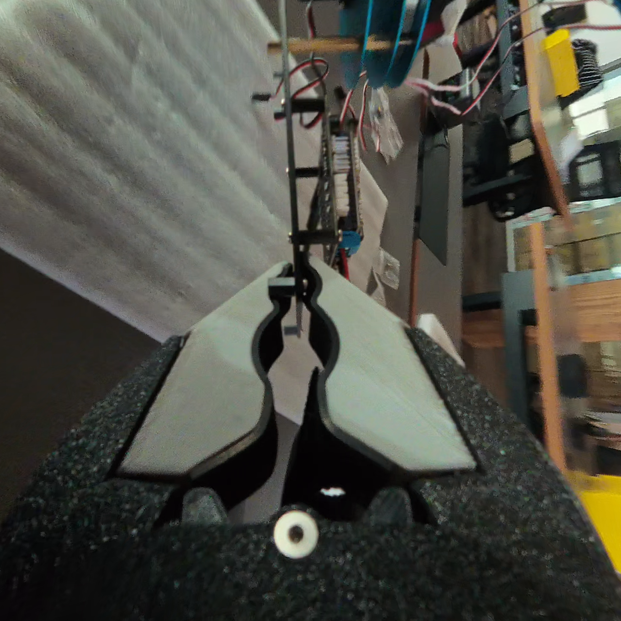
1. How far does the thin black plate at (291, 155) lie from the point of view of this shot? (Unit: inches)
5.4 in.
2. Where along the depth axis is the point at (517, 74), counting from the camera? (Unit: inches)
61.6 in.
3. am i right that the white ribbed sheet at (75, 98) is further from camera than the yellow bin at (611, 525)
No.
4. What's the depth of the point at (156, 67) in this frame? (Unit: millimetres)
218 mm.
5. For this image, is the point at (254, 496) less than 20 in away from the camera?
Yes.
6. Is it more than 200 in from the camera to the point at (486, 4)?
No.
